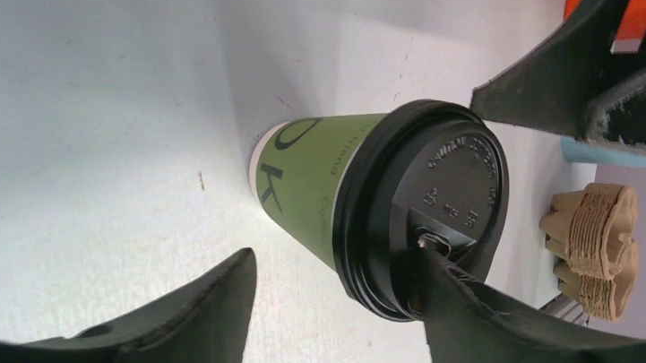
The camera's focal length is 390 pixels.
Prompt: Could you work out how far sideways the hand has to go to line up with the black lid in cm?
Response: Right 3.1 cm.

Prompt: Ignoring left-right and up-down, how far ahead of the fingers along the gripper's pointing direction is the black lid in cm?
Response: Roughly 1.1 cm.

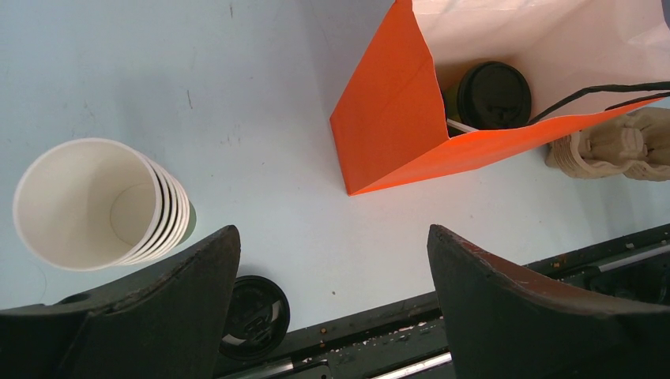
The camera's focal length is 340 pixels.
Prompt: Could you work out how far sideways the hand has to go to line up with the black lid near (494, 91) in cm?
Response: Right 17.3 cm.

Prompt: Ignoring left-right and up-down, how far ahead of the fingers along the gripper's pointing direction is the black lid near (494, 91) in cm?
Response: Roughly 23.5 cm.

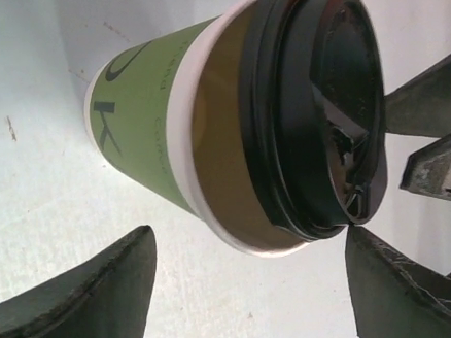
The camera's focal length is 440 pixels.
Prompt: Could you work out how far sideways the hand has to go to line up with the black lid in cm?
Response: Right 1.5 cm.

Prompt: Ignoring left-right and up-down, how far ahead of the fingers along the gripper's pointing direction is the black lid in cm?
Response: Roughly 0.8 cm.

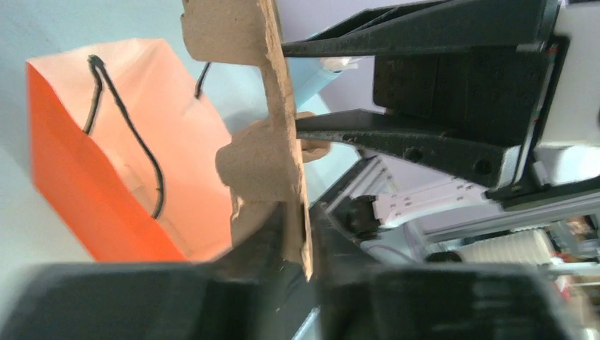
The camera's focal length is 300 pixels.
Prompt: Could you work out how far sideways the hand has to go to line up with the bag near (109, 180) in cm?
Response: Left 14.7 cm.

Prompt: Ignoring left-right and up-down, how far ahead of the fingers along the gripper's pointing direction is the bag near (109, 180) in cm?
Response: Roughly 6.2 cm.

